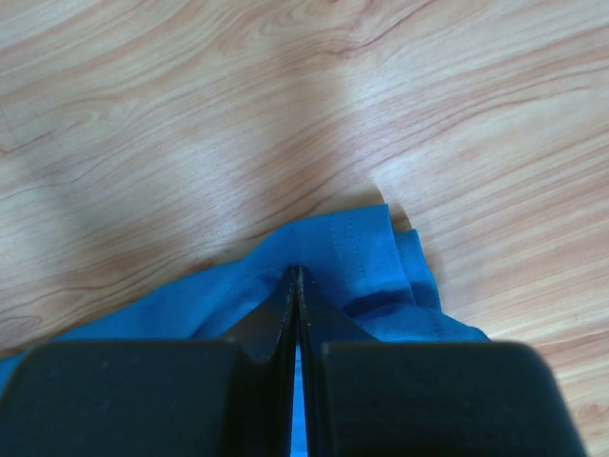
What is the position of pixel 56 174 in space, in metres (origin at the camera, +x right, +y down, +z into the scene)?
(-0.088, -0.019, 0.131)

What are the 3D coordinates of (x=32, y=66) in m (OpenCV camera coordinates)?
(-0.085, -0.051, 0.115)

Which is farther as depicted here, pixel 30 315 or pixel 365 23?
pixel 30 315

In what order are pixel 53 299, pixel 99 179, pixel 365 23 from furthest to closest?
pixel 53 299 > pixel 99 179 > pixel 365 23

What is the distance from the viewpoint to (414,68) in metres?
0.117

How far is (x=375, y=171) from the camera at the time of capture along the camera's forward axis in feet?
0.434

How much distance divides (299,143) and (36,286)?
125 mm

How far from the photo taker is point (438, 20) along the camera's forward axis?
0.364 feet

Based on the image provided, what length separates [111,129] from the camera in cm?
12.4

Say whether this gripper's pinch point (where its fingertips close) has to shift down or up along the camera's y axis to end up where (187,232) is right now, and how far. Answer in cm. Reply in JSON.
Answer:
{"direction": "up", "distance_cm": 1.8}

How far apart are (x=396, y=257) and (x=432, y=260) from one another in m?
0.024

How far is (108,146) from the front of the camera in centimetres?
12.7

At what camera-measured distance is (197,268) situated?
0.492ft

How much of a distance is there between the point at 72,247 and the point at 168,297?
4.2 cm

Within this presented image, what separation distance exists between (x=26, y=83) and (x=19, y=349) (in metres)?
0.123

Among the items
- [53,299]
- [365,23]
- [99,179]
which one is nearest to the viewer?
[365,23]

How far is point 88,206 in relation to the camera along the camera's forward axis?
137 mm

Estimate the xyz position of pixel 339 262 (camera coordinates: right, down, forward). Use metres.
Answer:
(0.014, 0.013, 0.136)

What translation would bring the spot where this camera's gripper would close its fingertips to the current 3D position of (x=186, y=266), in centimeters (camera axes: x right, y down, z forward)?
(-4.5, -0.4, 0.0)

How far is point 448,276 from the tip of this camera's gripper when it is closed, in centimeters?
6.3

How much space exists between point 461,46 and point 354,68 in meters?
0.034

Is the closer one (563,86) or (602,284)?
(563,86)

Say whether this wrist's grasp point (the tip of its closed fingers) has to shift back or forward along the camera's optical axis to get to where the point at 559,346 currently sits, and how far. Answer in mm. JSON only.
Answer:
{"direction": "forward", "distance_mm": 23}

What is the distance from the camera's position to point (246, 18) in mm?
110

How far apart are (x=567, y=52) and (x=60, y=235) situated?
7.47 inches

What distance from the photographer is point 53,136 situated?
125 mm

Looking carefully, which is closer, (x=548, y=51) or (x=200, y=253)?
(x=548, y=51)
